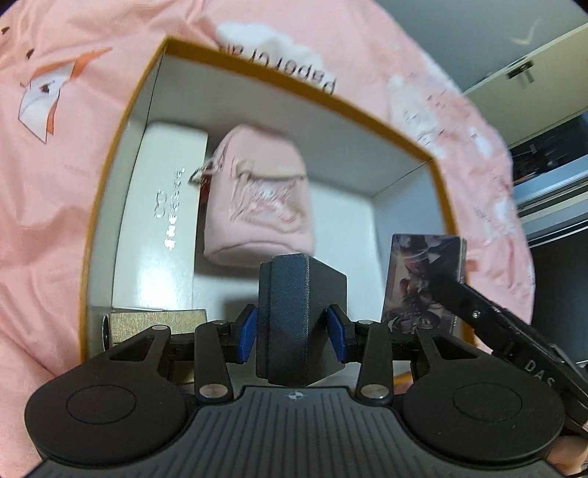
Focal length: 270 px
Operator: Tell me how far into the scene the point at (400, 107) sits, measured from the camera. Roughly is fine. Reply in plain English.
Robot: Relative to the camera, the point at (400, 107) sits at a depth of 17 inches.
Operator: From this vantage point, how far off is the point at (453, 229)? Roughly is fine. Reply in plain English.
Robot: The point at (453, 229) is at a depth of 10 inches.
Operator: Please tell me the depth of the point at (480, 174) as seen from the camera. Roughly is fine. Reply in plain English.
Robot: Seen from the camera, the point at (480, 174) lies at a depth of 26 inches.
